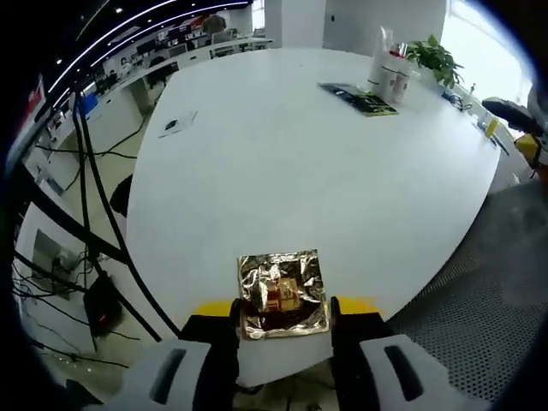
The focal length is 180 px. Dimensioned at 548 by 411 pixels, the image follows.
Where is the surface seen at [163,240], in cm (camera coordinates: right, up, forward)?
(-10.7, -2.1, 13.7)

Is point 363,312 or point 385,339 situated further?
point 363,312

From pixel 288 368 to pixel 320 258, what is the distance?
87 millimetres

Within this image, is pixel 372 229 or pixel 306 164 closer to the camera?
pixel 372 229

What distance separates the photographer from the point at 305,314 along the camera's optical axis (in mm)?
111

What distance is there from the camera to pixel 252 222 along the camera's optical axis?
14.7cm

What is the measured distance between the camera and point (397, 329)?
3.98 inches

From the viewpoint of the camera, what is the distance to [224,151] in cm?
19.3

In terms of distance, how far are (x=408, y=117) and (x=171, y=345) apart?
456 millimetres

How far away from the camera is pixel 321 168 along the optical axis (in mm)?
179

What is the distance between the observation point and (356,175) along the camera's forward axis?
17.5 centimetres

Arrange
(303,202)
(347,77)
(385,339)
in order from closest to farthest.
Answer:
(385,339), (303,202), (347,77)

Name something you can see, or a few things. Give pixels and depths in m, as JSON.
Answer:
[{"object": "gold foil sachet", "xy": [282, 295], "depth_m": 0.117}]

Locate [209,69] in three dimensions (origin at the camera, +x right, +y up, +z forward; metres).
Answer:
(-0.265, 0.531, 0.452)

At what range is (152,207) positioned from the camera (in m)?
0.155

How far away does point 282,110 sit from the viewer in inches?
9.51

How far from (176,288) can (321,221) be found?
0.131 m

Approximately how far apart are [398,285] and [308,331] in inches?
3.21
